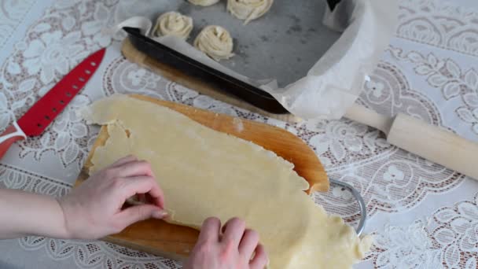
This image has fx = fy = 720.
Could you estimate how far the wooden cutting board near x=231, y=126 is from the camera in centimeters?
105.2
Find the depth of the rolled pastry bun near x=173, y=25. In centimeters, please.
117.0
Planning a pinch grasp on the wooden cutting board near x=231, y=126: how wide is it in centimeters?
19.6
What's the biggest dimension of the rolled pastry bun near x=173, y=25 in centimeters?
6.2
